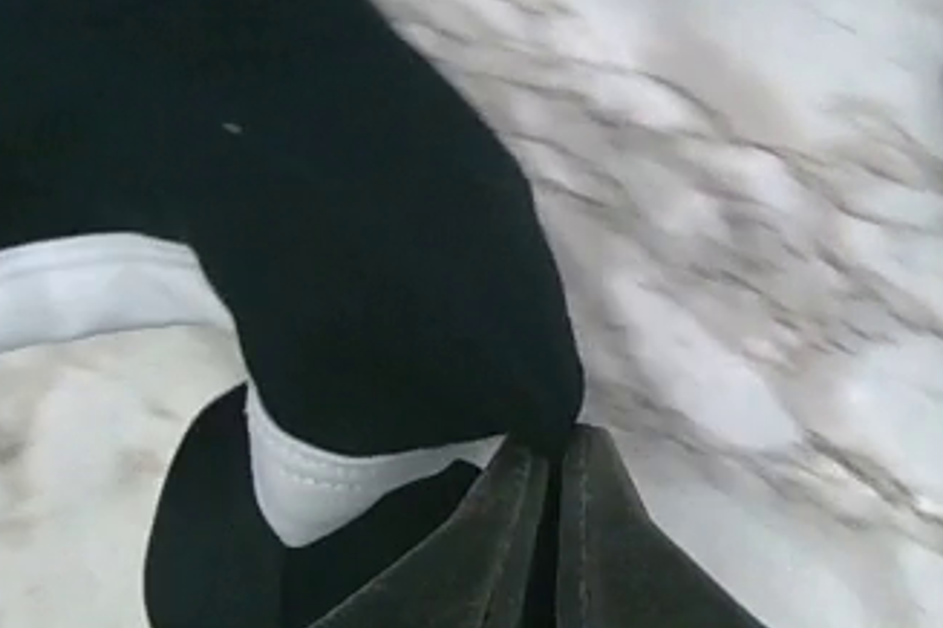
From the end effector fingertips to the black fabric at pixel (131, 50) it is 0.219 metres.
